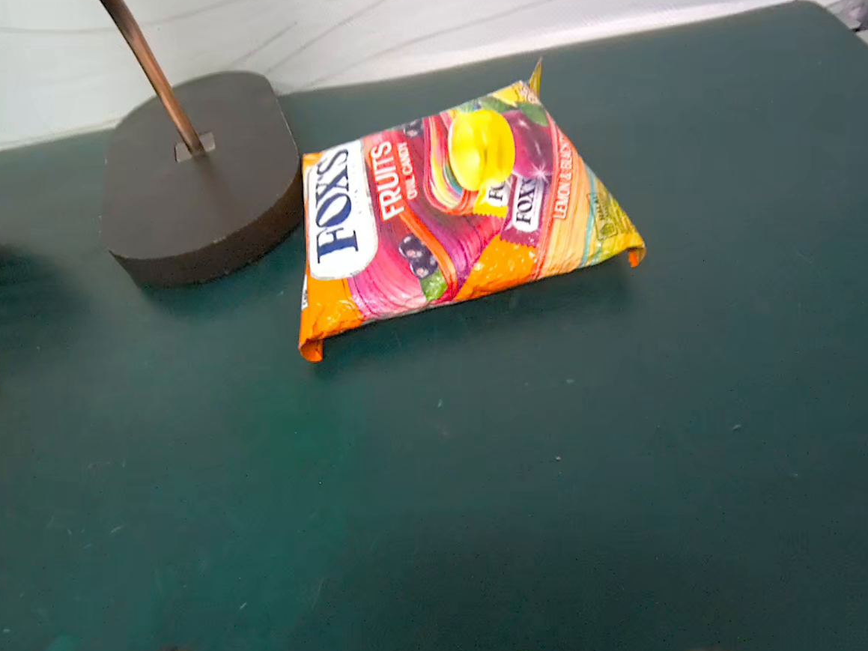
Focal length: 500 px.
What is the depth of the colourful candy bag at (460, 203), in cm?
23.0
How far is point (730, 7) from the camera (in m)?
0.366
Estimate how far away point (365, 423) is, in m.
0.206
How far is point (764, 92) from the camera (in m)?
0.303
